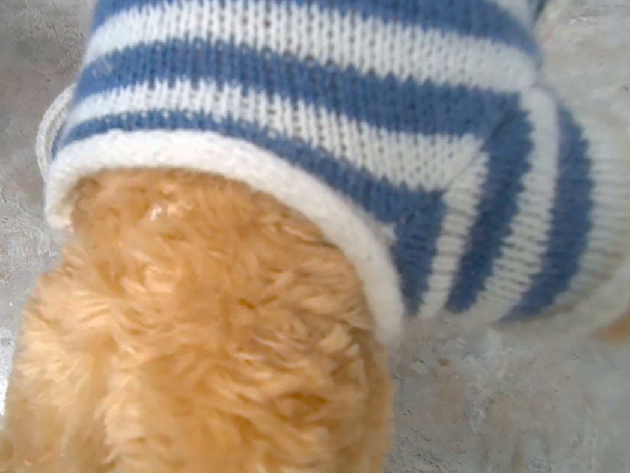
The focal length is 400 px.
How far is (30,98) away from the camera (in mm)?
218

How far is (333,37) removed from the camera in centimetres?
7.5

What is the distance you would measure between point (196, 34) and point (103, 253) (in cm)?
4.4

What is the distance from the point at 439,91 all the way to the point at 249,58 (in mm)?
34

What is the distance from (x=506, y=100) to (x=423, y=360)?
15.6 centimetres

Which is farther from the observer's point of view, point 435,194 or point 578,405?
point 578,405

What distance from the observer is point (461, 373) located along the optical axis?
22.2cm

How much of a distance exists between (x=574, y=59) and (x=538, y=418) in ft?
0.635

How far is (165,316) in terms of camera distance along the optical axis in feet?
0.237

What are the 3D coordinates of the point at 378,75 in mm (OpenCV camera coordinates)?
(10, -26, 78)

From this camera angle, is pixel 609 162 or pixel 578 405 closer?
pixel 609 162

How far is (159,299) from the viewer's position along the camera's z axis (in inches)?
2.89

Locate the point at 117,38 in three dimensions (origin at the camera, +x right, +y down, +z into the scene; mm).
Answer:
(-40, -38, 78)

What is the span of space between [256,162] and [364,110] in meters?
0.021

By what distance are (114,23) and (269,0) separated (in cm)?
3.4

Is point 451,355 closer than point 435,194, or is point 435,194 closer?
point 435,194

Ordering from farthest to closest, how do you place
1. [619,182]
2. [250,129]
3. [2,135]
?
[2,135] > [619,182] > [250,129]

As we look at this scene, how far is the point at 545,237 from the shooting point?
0.092 m

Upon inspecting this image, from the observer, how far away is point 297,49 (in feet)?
0.239

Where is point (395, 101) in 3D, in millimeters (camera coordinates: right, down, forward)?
(13, -22, 79)

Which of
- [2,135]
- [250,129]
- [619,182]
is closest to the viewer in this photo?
[250,129]

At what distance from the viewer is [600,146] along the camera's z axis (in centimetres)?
9.7

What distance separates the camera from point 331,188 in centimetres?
7.7
